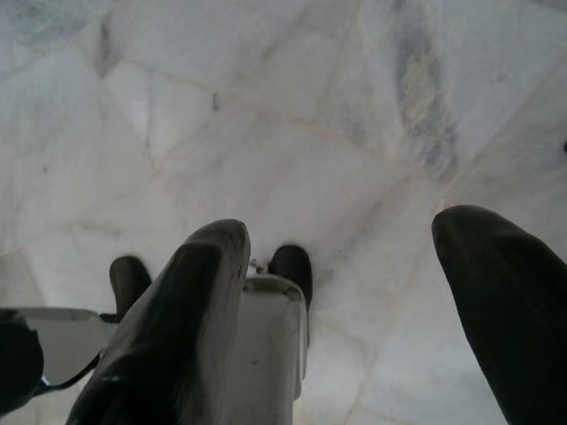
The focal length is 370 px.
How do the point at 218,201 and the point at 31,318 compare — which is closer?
the point at 31,318

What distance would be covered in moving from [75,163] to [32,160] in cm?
8.8

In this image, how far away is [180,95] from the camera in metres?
0.649

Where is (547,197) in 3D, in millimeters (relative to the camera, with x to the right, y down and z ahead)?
(433, -25, 590)

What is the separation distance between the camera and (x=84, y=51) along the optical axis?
0.666 metres

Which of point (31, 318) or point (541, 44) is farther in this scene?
point (541, 44)

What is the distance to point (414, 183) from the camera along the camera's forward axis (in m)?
0.607

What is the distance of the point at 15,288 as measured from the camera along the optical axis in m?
0.706

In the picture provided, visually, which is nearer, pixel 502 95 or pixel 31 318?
pixel 31 318

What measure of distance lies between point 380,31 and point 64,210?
66.0cm

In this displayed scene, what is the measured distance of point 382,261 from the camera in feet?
2.028

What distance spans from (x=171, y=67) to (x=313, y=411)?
672 millimetres

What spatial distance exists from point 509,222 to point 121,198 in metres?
0.688

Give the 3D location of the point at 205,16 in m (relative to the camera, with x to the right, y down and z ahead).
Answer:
(-0.139, -0.348, 0.634)

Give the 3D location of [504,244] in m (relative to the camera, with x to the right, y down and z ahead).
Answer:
(0.045, 0.007, 0.073)

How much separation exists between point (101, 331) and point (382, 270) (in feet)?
1.417

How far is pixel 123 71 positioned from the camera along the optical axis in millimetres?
659

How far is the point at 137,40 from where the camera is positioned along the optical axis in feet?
2.139

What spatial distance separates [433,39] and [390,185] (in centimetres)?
25.3

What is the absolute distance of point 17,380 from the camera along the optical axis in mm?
327

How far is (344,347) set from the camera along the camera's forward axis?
0.636 m
